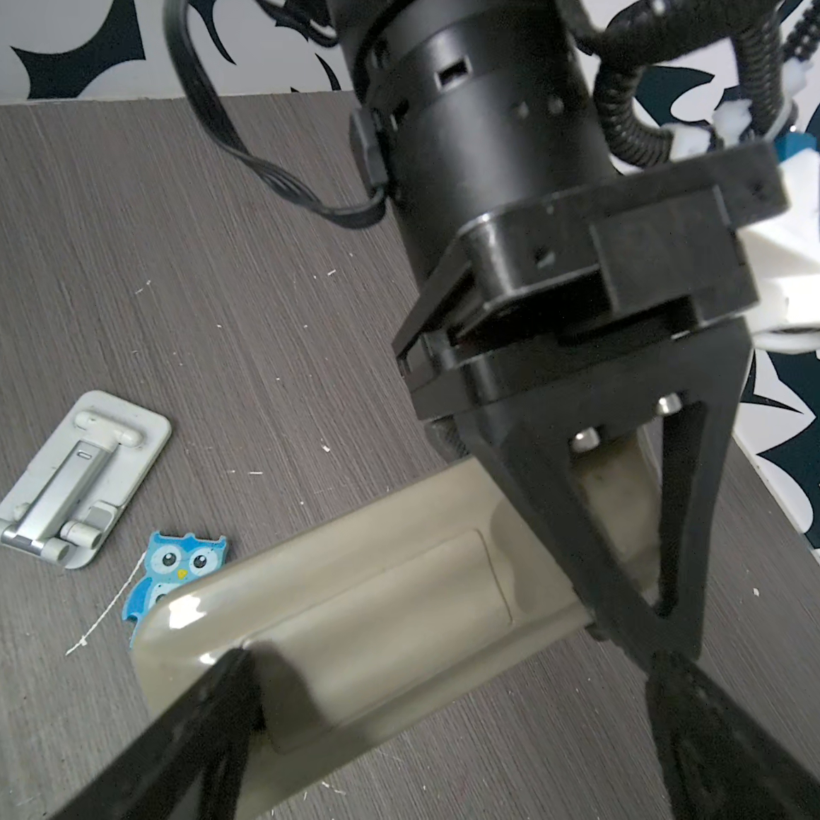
<question>left/right distance from the fingertips to the remote control at column 350, row 617
(in centimetres)</question>
<answer>left: 2 centimetres</answer>
<question>How far forward must the end effector still travel before its fingertips draw level with the remote control at column 350, row 617, in centimetres?</question>
<answer>approx. 1 centimetre</answer>
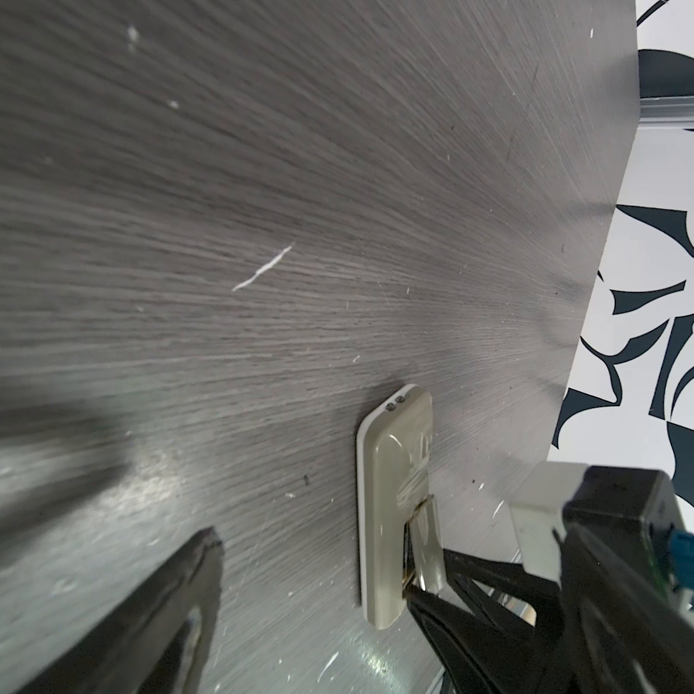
<question>How far forward must the end effector still travel before its fingertips draw level with the remote at column 390, row 480, in centimetres?</question>
<answer>approx. 7 centimetres</answer>
